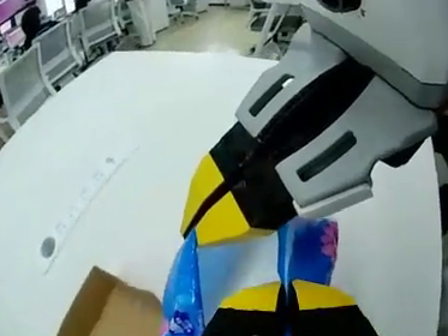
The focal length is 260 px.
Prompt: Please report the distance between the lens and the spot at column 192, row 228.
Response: 13.2 centimeters

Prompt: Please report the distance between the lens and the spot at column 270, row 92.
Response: 11.5 centimeters

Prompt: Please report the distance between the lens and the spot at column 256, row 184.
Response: 10.7 centimeters

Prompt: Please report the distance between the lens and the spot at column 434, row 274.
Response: 23.1 centimeters

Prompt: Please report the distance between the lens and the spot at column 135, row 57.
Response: 85.3 centimeters

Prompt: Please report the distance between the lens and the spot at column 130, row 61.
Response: 83.3 centimeters

